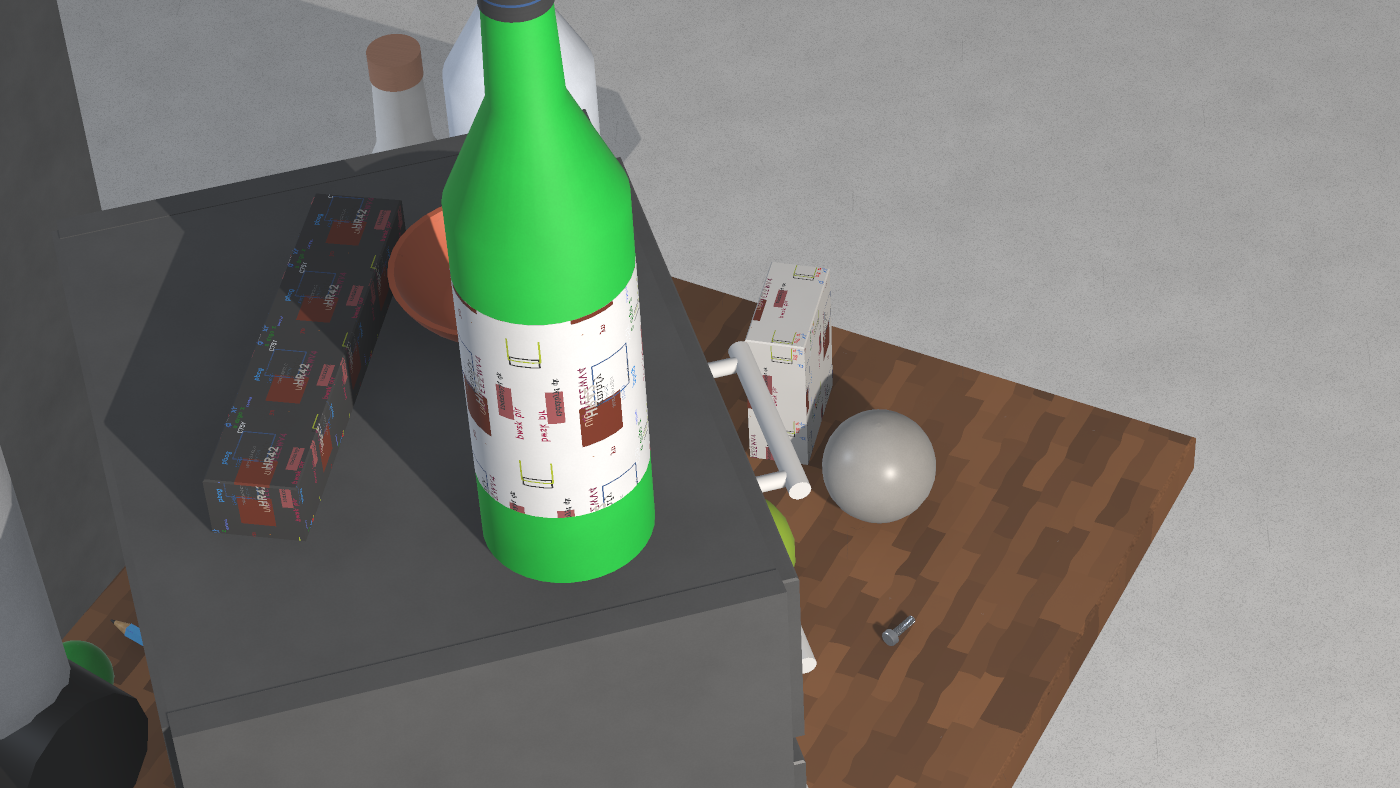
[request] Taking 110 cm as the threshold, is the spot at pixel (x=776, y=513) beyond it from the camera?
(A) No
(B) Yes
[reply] B
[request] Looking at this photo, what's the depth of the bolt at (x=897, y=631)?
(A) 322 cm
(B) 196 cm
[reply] B
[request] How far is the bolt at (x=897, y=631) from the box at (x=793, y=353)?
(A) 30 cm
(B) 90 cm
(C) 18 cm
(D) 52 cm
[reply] C
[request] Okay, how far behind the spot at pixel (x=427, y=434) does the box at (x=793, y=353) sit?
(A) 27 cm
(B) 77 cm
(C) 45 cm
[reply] C
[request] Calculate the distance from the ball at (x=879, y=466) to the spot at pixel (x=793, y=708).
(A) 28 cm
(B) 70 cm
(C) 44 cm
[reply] C
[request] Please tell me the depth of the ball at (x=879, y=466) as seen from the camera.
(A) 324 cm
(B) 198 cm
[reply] B
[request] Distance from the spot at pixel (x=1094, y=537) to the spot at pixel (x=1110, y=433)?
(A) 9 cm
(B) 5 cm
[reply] A
